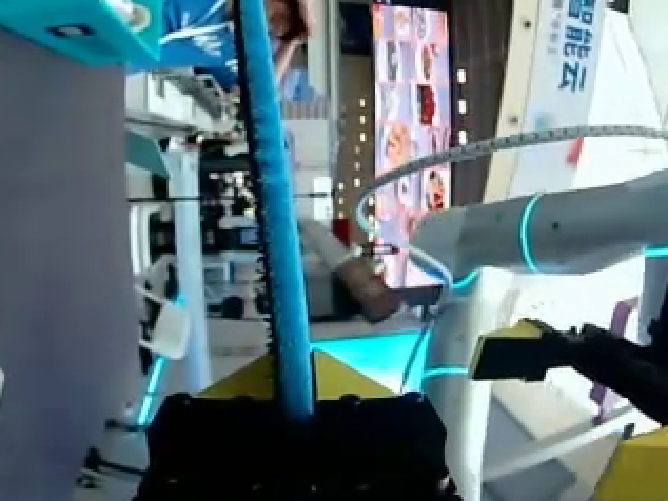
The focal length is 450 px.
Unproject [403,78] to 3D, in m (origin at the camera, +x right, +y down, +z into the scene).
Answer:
(1.113, -2.631, 6.505)

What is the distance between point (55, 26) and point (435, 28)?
7005 mm

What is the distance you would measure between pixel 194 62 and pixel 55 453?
1.34m

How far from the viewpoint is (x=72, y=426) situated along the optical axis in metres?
0.57

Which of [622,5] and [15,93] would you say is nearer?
[15,93]

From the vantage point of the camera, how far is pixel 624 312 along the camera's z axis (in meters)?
1.94

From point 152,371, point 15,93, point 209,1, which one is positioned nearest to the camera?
point 15,93

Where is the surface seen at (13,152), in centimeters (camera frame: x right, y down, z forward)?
(-37.8, -10.2, 41.9)

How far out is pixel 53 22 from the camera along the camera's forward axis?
1.203 ft

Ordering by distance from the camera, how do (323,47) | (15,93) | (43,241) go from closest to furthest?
1. (15,93)
2. (43,241)
3. (323,47)

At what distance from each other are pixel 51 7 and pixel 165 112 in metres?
2.90

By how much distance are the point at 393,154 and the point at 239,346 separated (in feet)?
12.07

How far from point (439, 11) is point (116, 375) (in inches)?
279.22

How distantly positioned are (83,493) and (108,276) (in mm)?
1592

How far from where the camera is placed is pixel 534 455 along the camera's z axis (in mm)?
2049

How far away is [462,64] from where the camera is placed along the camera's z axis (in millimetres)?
6171

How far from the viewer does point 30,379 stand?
1.472ft

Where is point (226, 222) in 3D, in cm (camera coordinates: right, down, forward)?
(-80.5, -20.4, 327.9)

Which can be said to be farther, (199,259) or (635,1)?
(635,1)

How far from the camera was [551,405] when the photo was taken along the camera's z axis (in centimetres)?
379.0

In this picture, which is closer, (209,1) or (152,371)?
(209,1)

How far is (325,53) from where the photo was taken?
6.53 meters

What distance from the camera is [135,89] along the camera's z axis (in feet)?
7.42
